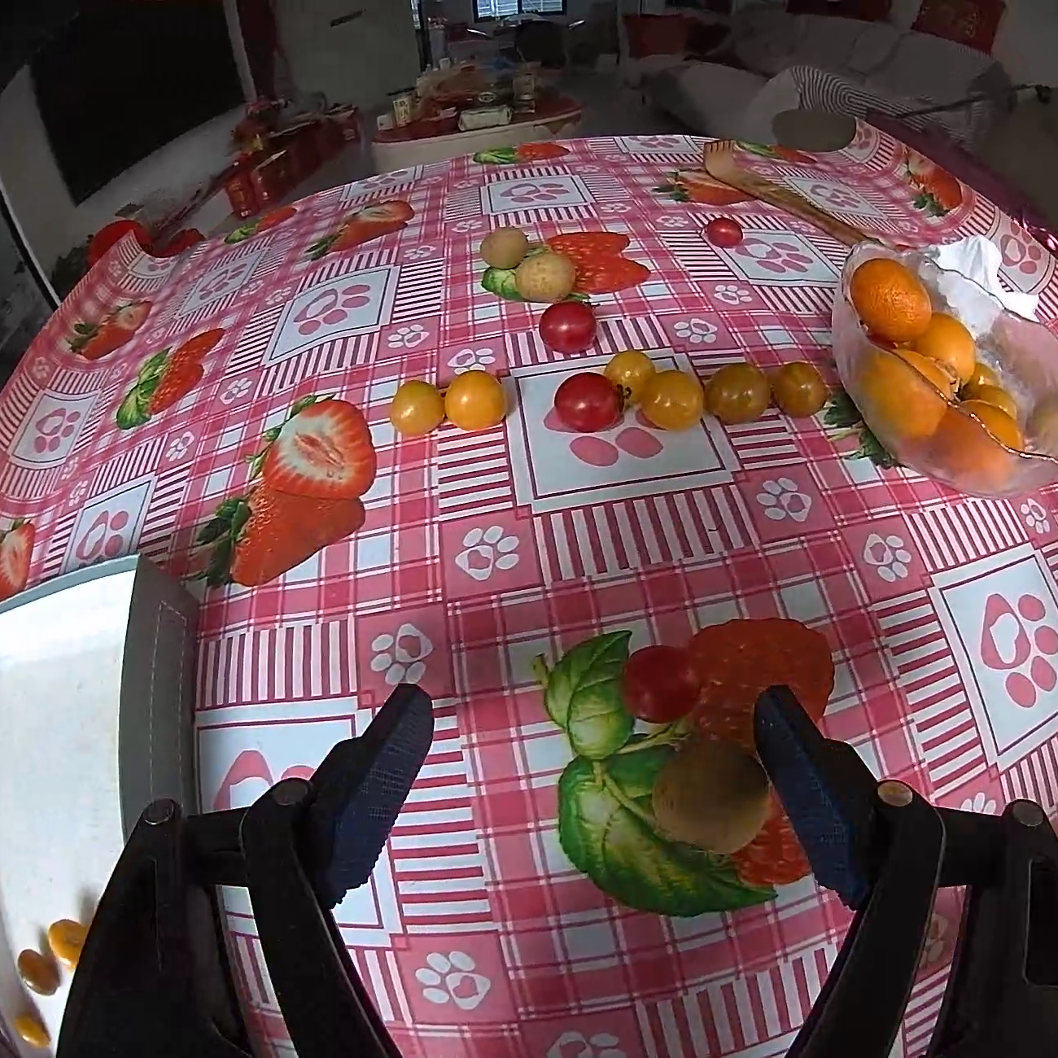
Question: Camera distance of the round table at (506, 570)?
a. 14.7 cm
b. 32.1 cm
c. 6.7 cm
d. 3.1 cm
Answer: a

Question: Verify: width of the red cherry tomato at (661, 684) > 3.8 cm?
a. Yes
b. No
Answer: b

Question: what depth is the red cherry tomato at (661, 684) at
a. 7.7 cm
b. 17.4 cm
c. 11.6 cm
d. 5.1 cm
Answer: c

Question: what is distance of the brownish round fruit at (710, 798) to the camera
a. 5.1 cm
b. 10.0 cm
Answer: b

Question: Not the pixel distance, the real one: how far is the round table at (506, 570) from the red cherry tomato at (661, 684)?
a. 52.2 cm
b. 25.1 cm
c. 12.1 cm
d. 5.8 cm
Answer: d

